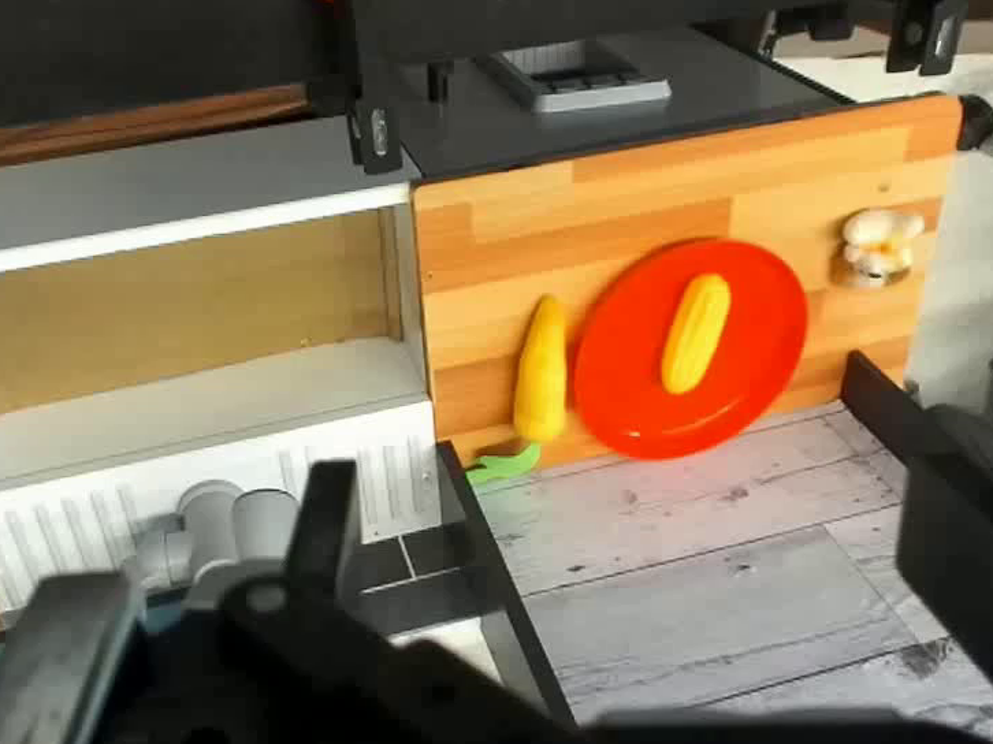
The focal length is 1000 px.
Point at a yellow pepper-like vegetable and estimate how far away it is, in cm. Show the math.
Pixel: (692, 341)
Opposite edges: (675, 395), (714, 275)
Size in the image = √((714 − 675)² + (395 − 275)²) = 126 px
Real size ≈ 10.4 cm
Depth = focal length × real size ÷ size in the image = 1000 × 10.4 ÷ 126 = 82.5 cm
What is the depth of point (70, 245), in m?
0.647
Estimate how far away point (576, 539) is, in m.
0.786
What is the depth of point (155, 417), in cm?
76.3
